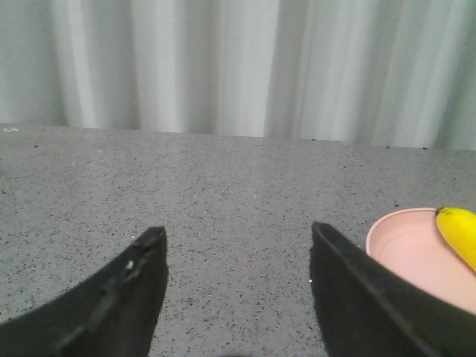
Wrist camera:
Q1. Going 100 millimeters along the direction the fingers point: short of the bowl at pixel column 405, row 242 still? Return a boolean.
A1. true

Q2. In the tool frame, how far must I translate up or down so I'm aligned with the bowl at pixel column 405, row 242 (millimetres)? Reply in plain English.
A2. The up/down move of the end effector in its own frame that lines it up with the bowl at pixel column 405, row 242 is 146 millimeters down.

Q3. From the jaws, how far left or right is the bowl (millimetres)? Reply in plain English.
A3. In the left-right direction, the bowl is displaced from the claw by 183 millimeters right.

